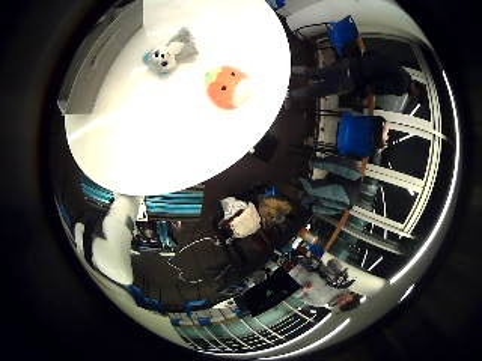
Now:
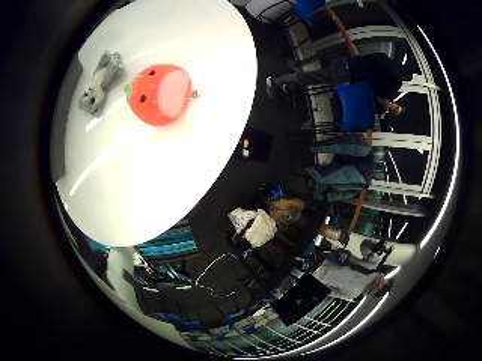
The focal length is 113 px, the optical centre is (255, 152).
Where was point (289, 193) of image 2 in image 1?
[280, 195]
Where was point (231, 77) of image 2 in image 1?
[269, 89]
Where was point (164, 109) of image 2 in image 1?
[234, 99]
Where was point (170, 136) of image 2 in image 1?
[222, 117]
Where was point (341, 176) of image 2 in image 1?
[328, 192]
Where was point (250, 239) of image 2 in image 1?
[235, 229]
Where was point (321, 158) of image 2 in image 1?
[315, 173]
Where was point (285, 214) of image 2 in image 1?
[272, 212]
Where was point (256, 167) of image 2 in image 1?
[258, 165]
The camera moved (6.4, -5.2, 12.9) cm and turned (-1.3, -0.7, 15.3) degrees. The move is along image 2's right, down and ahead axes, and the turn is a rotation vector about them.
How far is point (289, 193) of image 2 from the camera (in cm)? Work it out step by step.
Match in image 1: (280, 195)
Lens distortion: small
Without the rotation = (280, 195) rotated by (1.3, 0.7, -15.3) degrees = (291, 184)
Disparity in y = 184 - 193 = -9 px, too small to triangulate
Estimated depth ~ 106.7 cm
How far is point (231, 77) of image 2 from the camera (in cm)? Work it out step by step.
Match in image 1: (269, 89)
Lens distortion: too large to triangulate
Estimated depth ~ 29.0 cm
